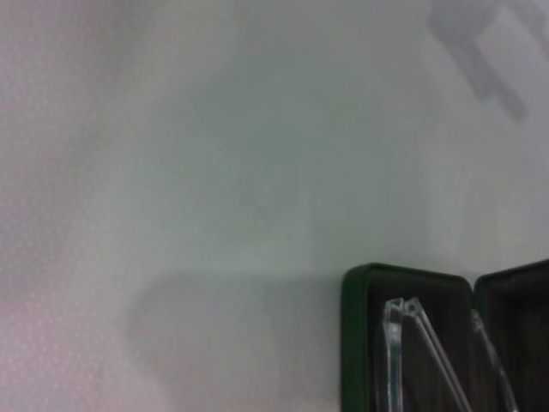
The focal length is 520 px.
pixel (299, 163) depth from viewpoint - 24.1 centimetres
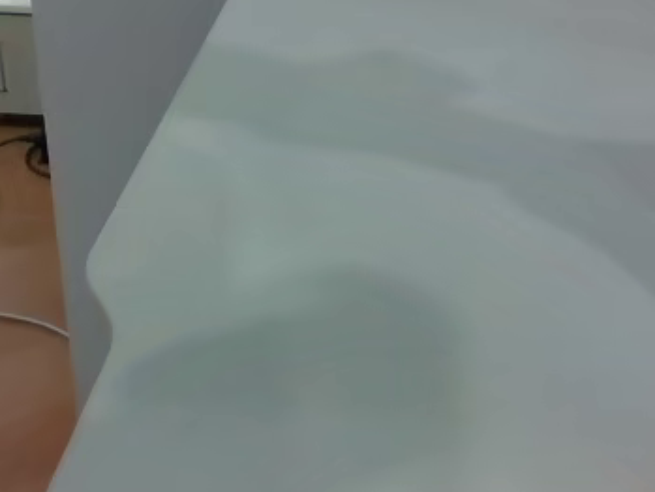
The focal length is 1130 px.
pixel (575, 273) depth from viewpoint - 45.4 centimetres
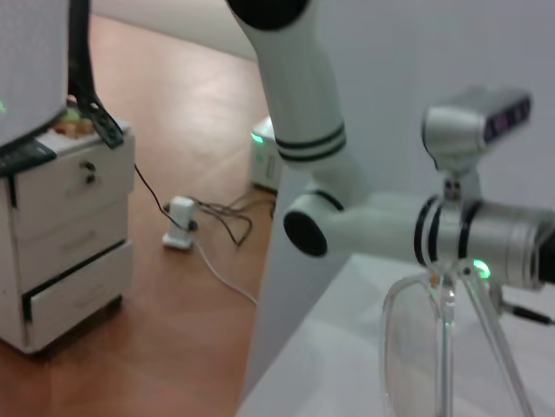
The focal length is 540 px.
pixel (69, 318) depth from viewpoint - 138.5 centimetres
